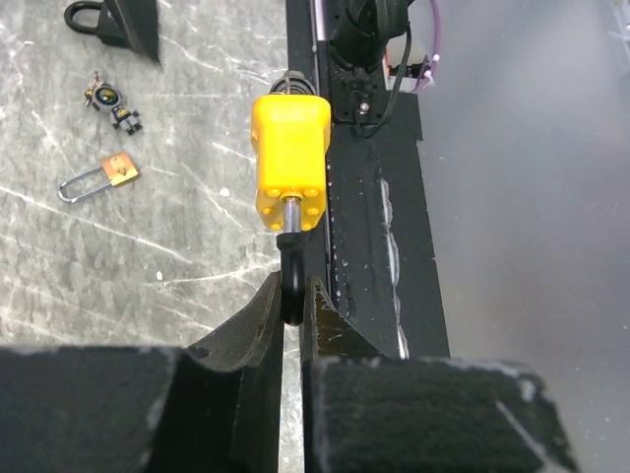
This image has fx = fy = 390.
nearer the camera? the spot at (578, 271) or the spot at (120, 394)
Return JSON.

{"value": "spot at (120, 394)"}

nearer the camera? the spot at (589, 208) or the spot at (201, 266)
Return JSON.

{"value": "spot at (201, 266)"}

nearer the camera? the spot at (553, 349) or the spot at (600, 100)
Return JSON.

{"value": "spot at (553, 349)"}

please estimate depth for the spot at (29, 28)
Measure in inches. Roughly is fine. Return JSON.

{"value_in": 16}

